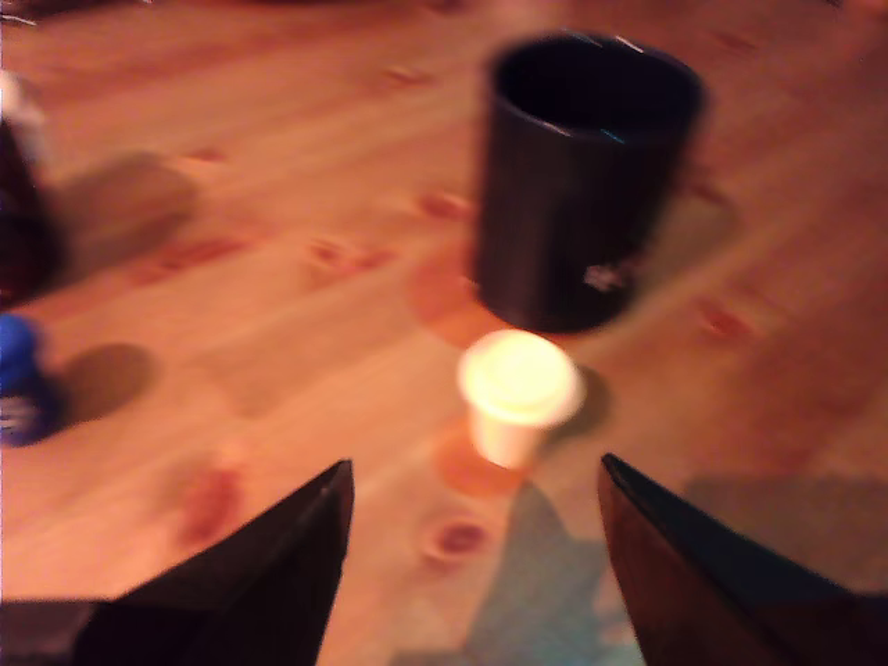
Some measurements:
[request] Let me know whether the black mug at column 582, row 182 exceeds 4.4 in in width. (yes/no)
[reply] no
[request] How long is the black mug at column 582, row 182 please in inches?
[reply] about 4.8 in
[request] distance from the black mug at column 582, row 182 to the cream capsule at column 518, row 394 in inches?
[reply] about 3.1 in
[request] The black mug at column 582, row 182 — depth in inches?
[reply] about 8.6 in
